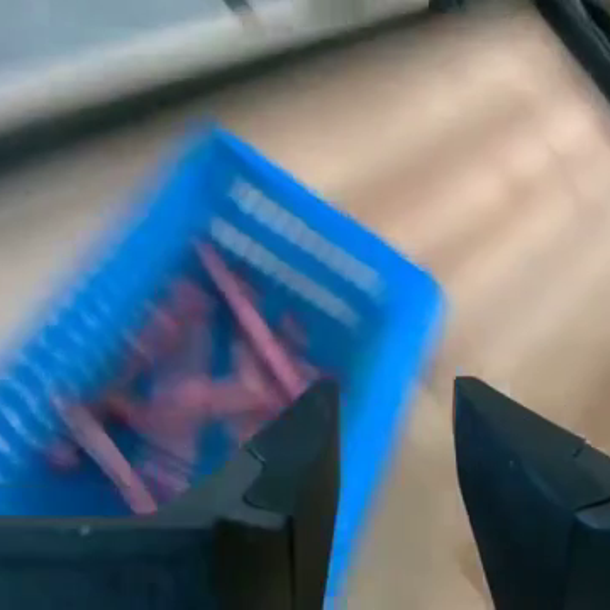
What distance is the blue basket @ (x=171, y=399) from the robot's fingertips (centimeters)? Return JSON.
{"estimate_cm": 12.9}
